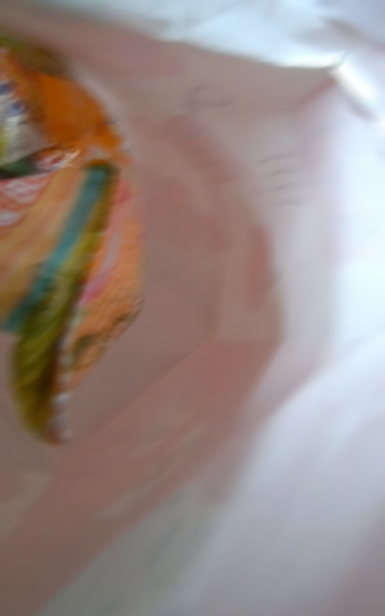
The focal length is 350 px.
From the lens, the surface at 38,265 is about 6.5 cm away.
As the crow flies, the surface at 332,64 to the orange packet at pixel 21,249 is 6.3 cm.
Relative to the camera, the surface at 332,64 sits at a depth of 5.4 cm.
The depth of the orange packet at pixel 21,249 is 6.4 cm.
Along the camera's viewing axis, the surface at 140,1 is 5.8 cm out.
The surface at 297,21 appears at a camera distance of 5.2 cm.
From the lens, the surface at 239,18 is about 5.5 cm away.
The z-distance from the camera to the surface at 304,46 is 5.4 cm.
